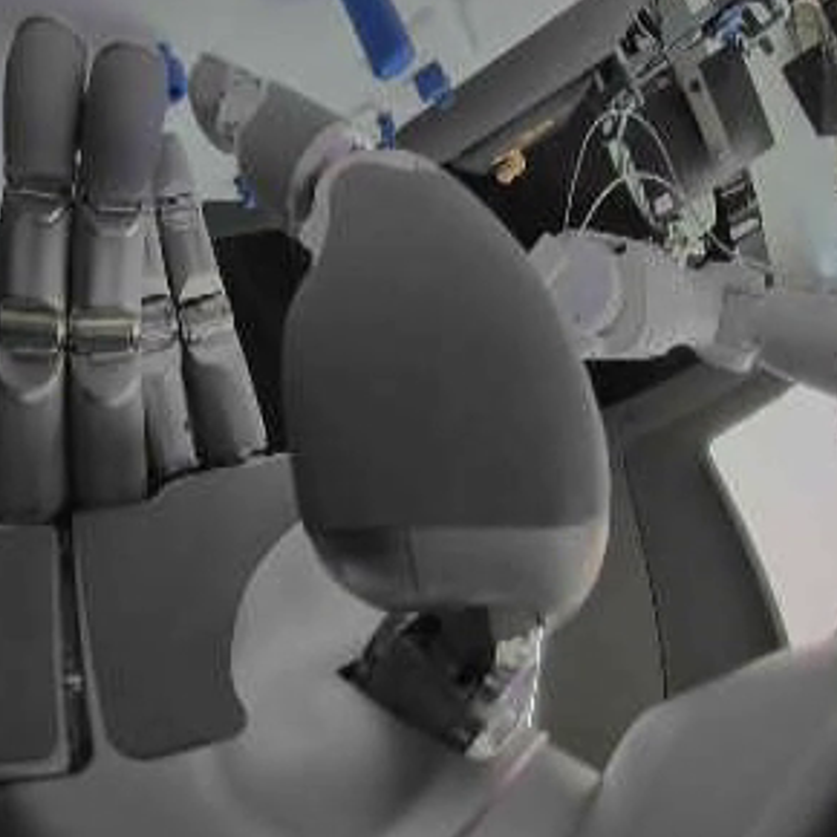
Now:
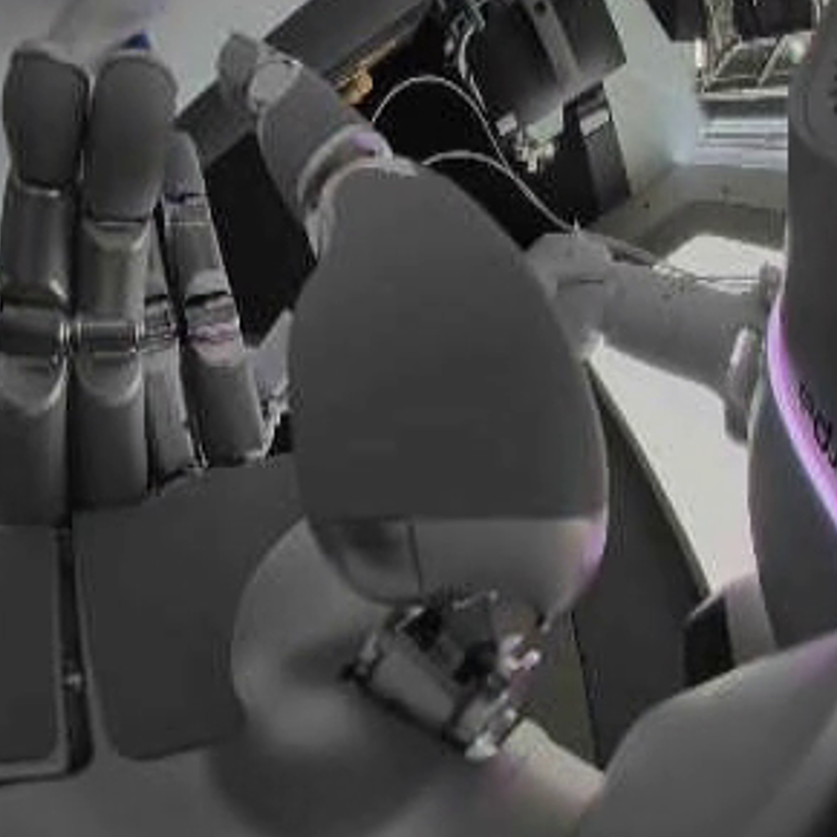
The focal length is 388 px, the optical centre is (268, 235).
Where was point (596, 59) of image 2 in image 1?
[747, 138]
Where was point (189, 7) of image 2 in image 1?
out of view
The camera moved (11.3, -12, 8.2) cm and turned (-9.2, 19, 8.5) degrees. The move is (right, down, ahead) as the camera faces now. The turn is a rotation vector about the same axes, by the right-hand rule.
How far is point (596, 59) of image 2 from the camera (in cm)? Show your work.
In image 1: (747, 138)
Lens distortion: too large to triangulate
Depth by eye ≈ 93.4 cm
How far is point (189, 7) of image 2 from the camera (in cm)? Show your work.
In image 1: out of view, so can't triangulate
Depth by eye ≈ 13.4 cm
